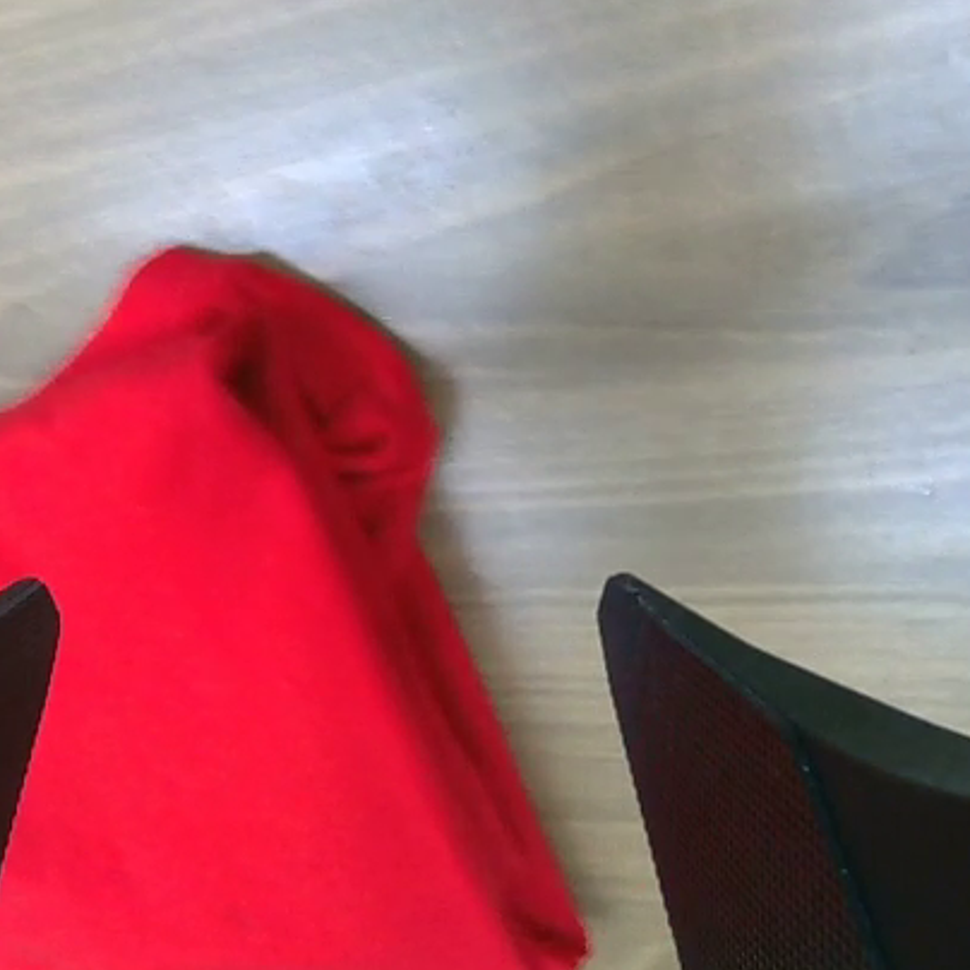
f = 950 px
gripper has to go right for the red cloth at (274, 800)? True or false?
False
In the direction the fingers point, how far is the red cloth at (274, 800) ahead of the jaws?
17 mm
